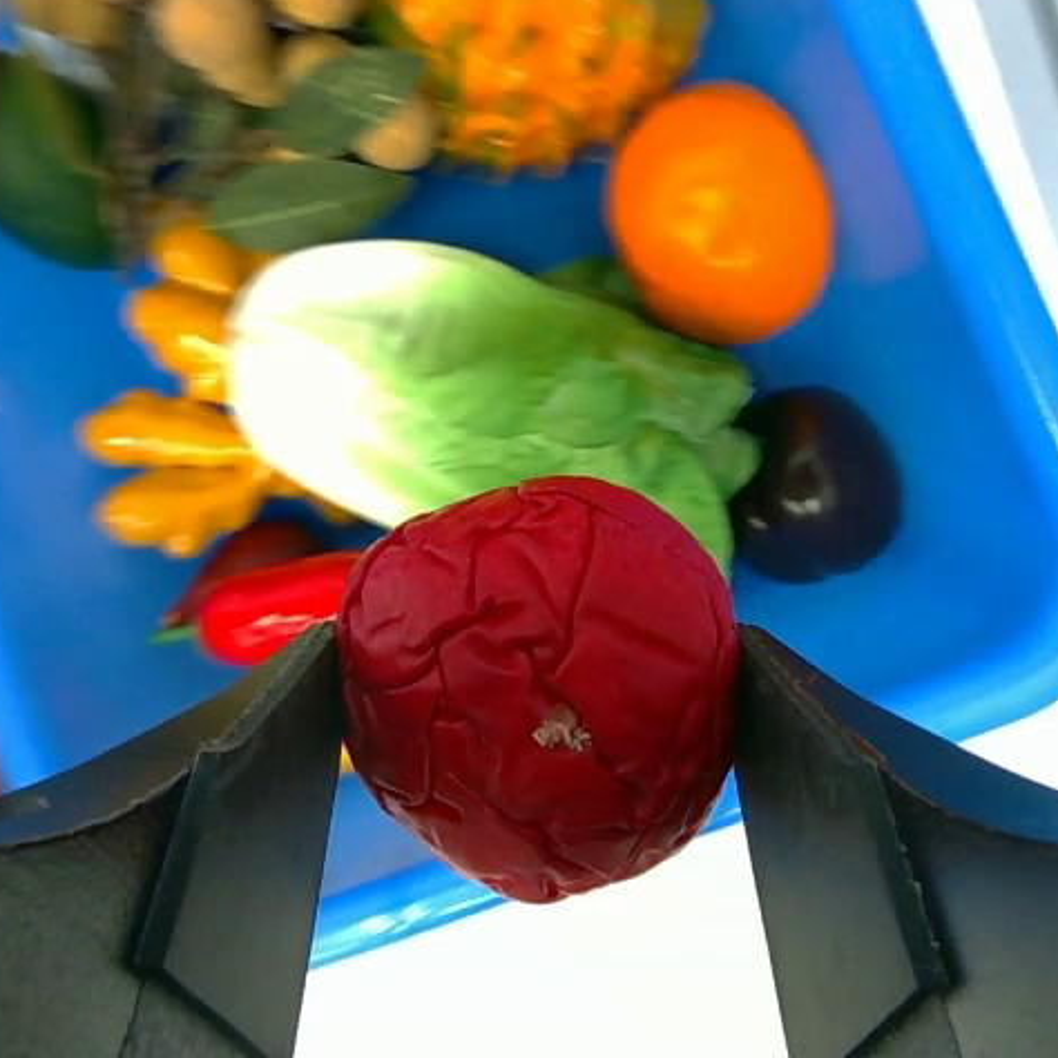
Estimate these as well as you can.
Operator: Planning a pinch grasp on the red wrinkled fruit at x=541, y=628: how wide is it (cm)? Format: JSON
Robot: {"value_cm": 5.7}
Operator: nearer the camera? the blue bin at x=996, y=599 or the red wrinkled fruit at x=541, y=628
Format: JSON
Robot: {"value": "red wrinkled fruit"}
